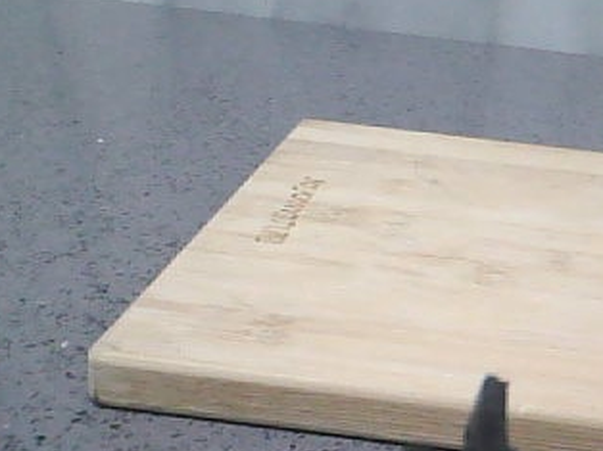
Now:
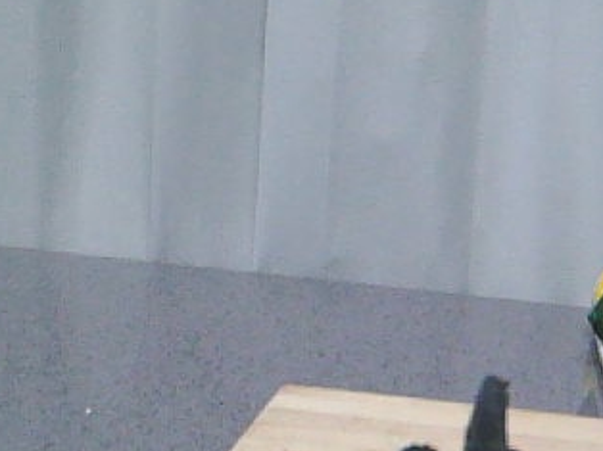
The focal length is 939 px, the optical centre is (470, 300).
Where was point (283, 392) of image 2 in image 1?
[304, 125]
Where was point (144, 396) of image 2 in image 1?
[159, 129]
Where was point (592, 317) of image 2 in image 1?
out of view
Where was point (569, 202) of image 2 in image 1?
out of view
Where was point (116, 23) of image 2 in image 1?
out of view
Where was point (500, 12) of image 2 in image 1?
out of view
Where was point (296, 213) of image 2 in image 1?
out of view
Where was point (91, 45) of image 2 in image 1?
out of view
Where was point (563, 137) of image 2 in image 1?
out of view
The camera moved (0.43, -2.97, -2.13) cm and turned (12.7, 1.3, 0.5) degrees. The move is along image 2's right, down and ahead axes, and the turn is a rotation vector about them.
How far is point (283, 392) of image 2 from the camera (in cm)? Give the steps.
In image 1: (304, 125)
Lens distortion: small
Without the rotation = (304, 125) rotated by (-12.7, -1.3, -0.5) degrees = (284, 336)
Shift in y = 336 - 392 = -56 px
Pixels from centre = 336 - 300 = 36 px
Depth = (focal length * move down - pixels from centre * move ahead) / shift = (939 * (-2.97) - 36 * (-2.13)) / (-56) = (-2788.83 - (-76.68)) / (-56) = -2712.15 / (-56) = 48.4 cm
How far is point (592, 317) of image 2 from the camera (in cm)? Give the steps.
In image 1: out of view, so can't triangulate
Depth ~ 63.0 cm
